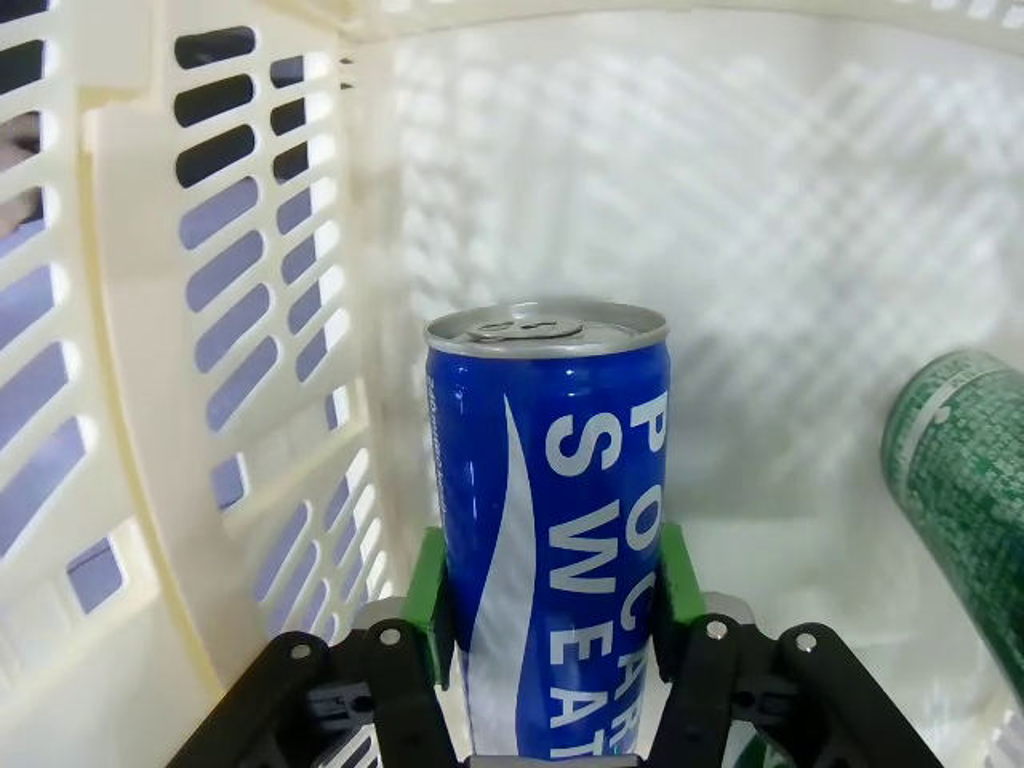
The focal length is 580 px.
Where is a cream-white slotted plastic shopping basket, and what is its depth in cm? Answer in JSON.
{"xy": [674, 204], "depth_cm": 13.4}
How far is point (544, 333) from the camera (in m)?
0.11
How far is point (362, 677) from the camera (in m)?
0.09
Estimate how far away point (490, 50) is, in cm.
13.0
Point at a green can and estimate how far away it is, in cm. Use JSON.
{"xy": [954, 431], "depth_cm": 11.0}
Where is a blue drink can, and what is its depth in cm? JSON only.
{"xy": [549, 391], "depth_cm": 9.9}
